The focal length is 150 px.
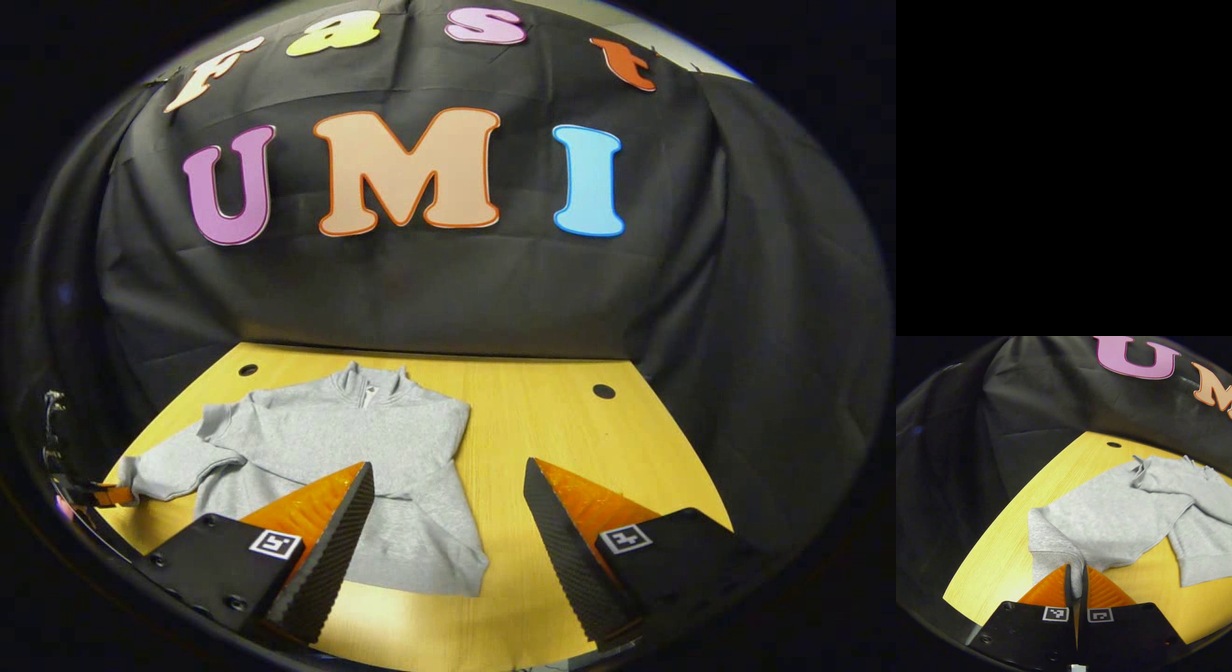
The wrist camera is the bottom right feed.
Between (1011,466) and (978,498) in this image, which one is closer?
(978,498)

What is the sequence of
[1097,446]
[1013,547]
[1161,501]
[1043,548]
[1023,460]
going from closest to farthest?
[1043,548] → [1013,547] → [1161,501] → [1097,446] → [1023,460]

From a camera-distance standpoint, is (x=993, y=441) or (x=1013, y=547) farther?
(x=993, y=441)

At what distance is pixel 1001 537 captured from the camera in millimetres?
193

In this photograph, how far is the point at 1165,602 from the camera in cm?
11.3

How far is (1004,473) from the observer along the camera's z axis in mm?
622

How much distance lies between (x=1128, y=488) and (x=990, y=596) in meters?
0.307

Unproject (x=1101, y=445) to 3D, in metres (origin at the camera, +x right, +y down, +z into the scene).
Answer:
(0.118, -0.217, 0.444)

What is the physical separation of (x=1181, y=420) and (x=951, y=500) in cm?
86.4

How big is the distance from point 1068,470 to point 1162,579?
11.53 inches

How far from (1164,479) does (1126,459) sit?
139 mm

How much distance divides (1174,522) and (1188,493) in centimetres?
9.8

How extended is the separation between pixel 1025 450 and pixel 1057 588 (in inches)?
23.50

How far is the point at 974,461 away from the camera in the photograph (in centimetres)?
46.0

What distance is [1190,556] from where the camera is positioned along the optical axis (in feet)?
0.496

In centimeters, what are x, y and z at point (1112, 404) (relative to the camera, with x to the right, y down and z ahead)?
(16.4, -42.0, 41.4)

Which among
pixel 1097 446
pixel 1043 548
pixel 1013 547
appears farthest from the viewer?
pixel 1097 446

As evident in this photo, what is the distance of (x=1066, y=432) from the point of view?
1.807 feet

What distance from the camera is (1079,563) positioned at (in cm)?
13.7

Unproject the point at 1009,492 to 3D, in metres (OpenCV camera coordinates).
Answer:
(-0.273, -0.065, 0.707)

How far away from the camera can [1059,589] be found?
94 mm

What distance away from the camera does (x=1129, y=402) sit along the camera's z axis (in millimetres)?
380
